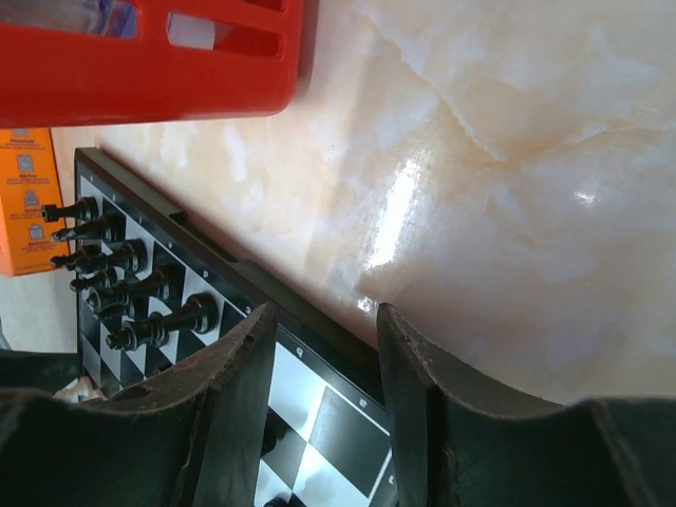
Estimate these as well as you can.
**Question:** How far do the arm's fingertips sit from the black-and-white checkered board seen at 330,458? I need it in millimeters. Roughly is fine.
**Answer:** 62

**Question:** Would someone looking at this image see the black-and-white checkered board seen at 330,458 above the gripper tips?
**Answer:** no

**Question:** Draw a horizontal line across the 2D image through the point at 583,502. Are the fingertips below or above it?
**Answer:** above

